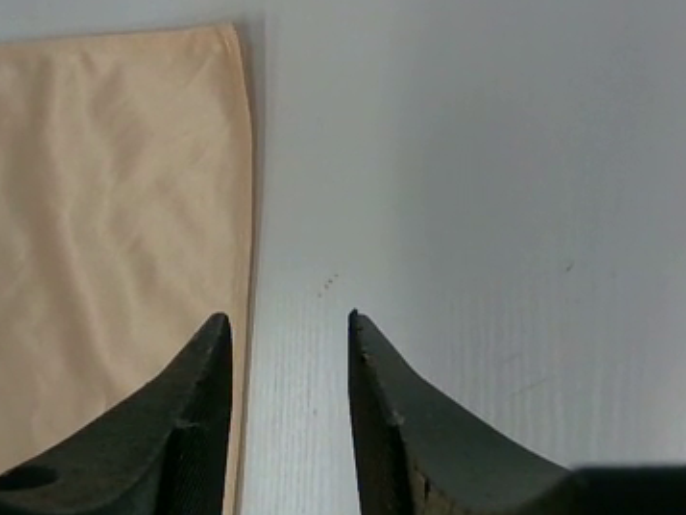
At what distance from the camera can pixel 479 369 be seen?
330 mm

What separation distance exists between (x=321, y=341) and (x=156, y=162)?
0.13 meters

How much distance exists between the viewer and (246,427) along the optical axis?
0.36 m

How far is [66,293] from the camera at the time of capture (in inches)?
15.73

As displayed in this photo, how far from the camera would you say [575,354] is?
1.041 ft

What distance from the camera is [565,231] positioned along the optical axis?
319mm

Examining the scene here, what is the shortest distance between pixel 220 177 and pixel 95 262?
86 mm

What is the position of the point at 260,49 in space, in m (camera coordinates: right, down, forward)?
(-0.041, -0.103, 0.364)

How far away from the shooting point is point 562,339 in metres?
0.32

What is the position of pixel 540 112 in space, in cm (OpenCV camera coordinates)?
(8.4, -6.2, 32.2)

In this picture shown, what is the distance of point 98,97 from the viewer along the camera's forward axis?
0.39 metres

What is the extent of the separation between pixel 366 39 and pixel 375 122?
4.0 cm

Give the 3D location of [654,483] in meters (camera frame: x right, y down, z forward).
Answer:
(0.014, 0.010, 0.036)

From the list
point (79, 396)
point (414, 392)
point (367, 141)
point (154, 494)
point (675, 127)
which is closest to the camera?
point (154, 494)

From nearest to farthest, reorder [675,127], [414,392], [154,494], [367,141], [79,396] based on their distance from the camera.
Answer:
[154,494] → [414,392] → [675,127] → [367,141] → [79,396]

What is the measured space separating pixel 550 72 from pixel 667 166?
0.201 ft

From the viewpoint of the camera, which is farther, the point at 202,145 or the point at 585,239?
the point at 202,145

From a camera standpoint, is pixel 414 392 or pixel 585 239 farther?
pixel 585 239

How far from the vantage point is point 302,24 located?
1.172 feet

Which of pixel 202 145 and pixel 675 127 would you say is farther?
pixel 202 145

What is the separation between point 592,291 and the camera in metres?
0.32

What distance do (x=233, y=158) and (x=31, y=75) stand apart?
0.14 m

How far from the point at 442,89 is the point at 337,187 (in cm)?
6.5
